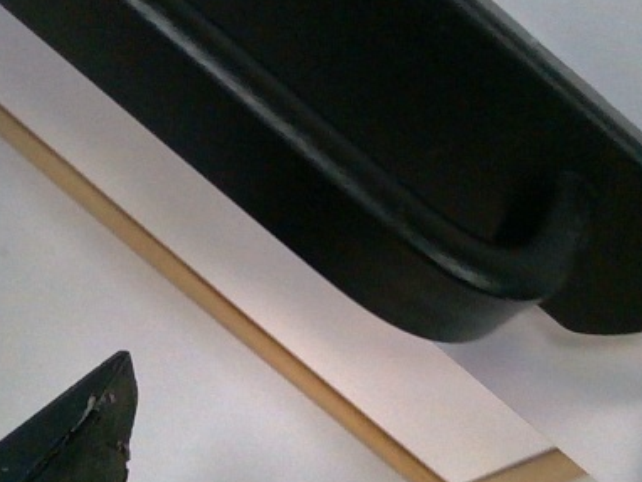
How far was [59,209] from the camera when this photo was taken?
0.241 m

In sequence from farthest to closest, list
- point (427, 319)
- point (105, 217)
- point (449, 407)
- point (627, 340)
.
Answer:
point (105, 217), point (449, 407), point (627, 340), point (427, 319)

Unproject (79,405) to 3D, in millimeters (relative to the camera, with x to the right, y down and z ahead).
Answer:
(-31, 21, 87)

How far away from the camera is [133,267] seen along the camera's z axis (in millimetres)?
242

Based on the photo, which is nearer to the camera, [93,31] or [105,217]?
[93,31]

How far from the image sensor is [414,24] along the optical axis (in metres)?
0.081

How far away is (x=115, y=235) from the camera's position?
0.245 meters

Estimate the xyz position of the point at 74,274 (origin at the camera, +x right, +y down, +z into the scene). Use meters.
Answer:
(-0.084, 0.011, 0.231)

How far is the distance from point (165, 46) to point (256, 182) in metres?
0.017

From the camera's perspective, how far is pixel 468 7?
7.8cm

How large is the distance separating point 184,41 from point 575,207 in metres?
0.050

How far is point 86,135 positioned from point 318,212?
0.165 meters

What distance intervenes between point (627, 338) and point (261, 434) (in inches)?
6.00

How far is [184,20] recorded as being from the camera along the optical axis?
0.071 metres

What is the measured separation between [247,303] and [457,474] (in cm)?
9.1

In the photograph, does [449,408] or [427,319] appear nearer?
[427,319]

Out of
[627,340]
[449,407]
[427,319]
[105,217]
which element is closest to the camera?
[427,319]

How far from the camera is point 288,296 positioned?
8.44 inches

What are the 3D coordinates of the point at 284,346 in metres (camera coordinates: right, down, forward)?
(-0.012, 0.036, 0.232)

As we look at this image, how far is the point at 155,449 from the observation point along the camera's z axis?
8.34 inches

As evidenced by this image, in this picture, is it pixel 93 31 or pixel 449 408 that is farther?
pixel 449 408

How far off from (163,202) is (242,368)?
0.066m

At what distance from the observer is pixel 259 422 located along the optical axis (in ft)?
0.762
